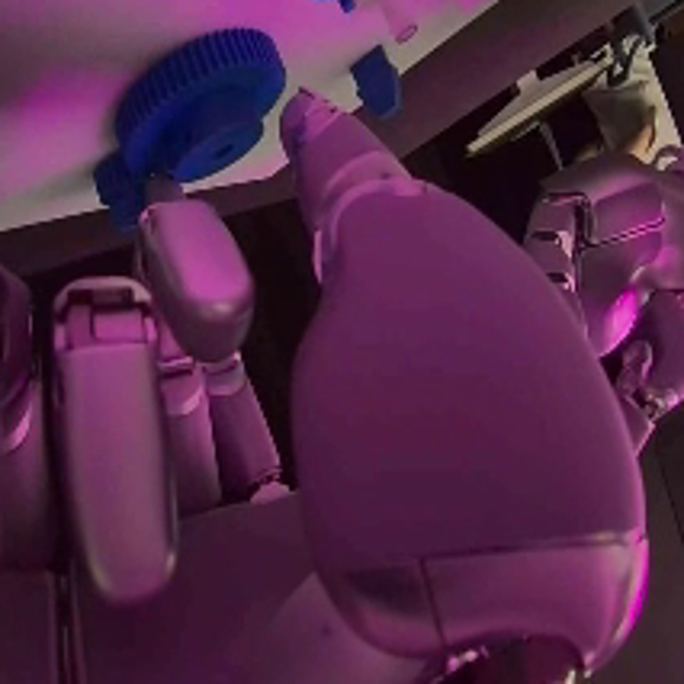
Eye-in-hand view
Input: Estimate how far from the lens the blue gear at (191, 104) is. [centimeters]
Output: ~11.2 centimeters
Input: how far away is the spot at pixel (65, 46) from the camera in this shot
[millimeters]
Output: ~75 millimeters
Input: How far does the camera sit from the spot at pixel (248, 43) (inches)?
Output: ~4.3 inches
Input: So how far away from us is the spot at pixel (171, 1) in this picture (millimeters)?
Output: ~84 millimeters
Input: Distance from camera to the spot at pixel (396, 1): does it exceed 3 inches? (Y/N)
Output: Y
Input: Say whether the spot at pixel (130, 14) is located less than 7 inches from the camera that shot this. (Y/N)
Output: Y
